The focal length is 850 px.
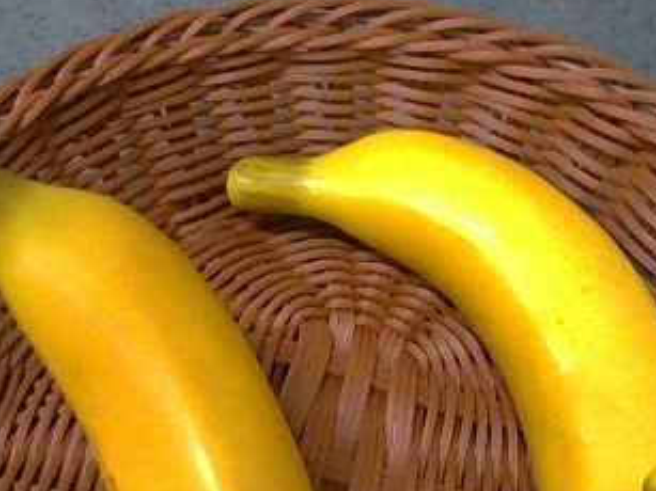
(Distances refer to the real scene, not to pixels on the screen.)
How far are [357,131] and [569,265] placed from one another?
0.075 metres

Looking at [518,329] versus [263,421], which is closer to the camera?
[263,421]

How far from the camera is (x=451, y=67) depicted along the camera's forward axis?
0.254 m

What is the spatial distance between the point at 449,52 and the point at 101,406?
146mm

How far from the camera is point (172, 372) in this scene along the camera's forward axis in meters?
0.157

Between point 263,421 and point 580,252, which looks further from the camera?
point 580,252

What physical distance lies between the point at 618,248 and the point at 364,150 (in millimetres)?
72

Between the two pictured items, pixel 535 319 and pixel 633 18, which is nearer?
pixel 535 319

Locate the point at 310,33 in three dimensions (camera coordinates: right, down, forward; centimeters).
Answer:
(-0.6, -5.9, 25.0)

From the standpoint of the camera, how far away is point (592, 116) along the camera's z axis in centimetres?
24.6

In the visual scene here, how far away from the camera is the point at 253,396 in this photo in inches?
6.47

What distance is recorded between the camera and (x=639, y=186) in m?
0.243

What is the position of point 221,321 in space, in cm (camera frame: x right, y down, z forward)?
(-2.2, 1.5, 17.2)

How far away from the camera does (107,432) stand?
157mm

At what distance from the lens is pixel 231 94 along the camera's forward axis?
9.97 inches

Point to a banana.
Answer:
(169, 472)

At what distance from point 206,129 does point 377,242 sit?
0.198 feet

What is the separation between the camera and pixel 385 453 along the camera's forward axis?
22.8cm
